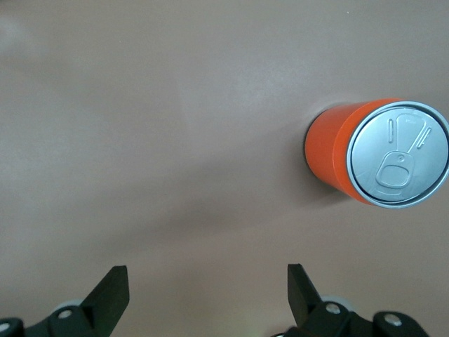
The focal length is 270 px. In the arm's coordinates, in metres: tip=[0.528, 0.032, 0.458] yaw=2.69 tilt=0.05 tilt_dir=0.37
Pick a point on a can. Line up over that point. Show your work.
Can: at (381, 150)
Spot straight below the gripper: (226, 164)
Gap right in the image ≈ 0.242 m
Gap up in the image ≈ 0.047 m
Image right, in the arm's axes = (cos(yaw), sin(yaw)) = (cos(2.69), sin(2.69)) = (-0.900, 0.436)
Image up, in the arm's axes = (-sin(yaw), cos(yaw)) = (-0.436, -0.900)
Move = gap right × image right + gap up × image up = 0.242 × (-0.900, 0.436) + 0.047 × (-0.436, -0.900) = (-0.238, 0.063) m
Target = tip + move = (0.528, 0.032) + (-0.238, 0.063) = (0.290, 0.095) m
Length of the move = √((-0.238)² + 0.063²) = 0.246 m
Lined up to begin with (within 0.02 m)? 0.246 ≥ 0.02, so no
